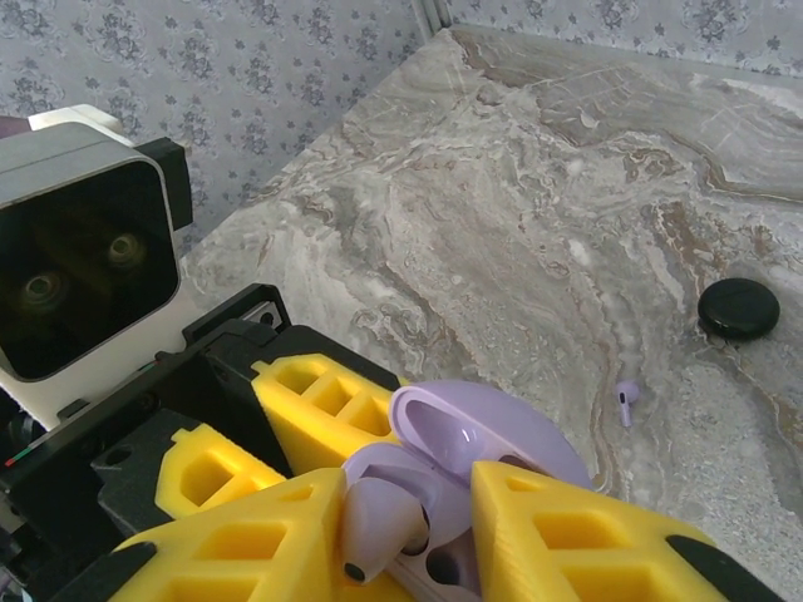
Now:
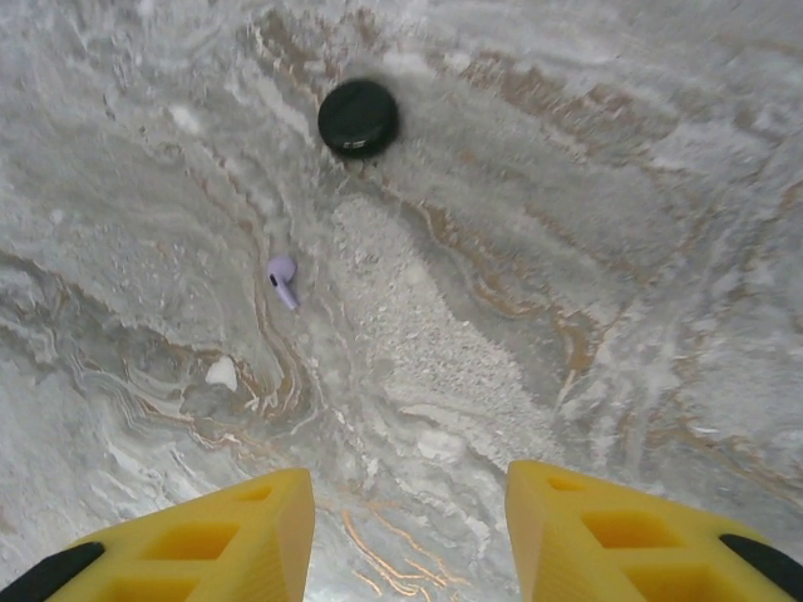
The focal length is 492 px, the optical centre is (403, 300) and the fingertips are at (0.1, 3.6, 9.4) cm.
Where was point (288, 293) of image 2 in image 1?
[628, 412]
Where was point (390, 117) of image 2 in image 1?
[770, 318]
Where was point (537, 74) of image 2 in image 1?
out of view
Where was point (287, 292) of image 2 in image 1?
[628, 412]
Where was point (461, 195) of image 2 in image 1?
out of view
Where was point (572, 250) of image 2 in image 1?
out of view
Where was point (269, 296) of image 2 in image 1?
[606, 406]
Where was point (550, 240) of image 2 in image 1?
out of view
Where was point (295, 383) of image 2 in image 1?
[607, 482]
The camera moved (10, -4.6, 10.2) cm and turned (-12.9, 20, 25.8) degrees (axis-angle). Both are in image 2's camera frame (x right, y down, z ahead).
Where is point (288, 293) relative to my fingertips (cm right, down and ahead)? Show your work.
In image 1: (628, 412)
Lens distortion: small
With the camera's turn undone = (628, 412) rotated by (12.9, -20, -25.8) degrees = (446, 235)
Disparity in x = 446 - 288 = 158 px
Pixels from centre = 446 - 403 = 43 px
Depth = (focal length * move right - pixels from centre * move ahead) / disparity = (492 * 10 - 43 * 10.2) / 158 = (4920 - 438.6) / 158 = 4481.4 / 158 = 28.4 cm
Right of the camera = (x - centre x) * depth / focal length = (288 - 403) * 28.4 / 492 = -6.6 cm
Down from the camera = (y - centre y) * depth / focal length = (293 - 300) * 28.4 / 492 = -0.4 cm
From the fingertips = (right, down, depth) - fingertips = (-6.6, -0.4, 28.4) - (0.1, 3.6, 9.4) = (-6.7, -4.0, 19.0) cm
Is that point where the fingertips would close? no
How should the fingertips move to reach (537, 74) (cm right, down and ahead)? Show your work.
In image 1: out of view, so can't triangulate
Depth: about 28.0 cm
Right of the camera: about 7.7 cm
Down from the camera: about -13.0 cm
From the fingertips = (right, down, depth) - fingertips = (7.7, -13.0, 28.0) - (0.1, 3.6, 9.4) = (7.6, -16.6, 18.6) cm
Is that point where the fingertips would close? no
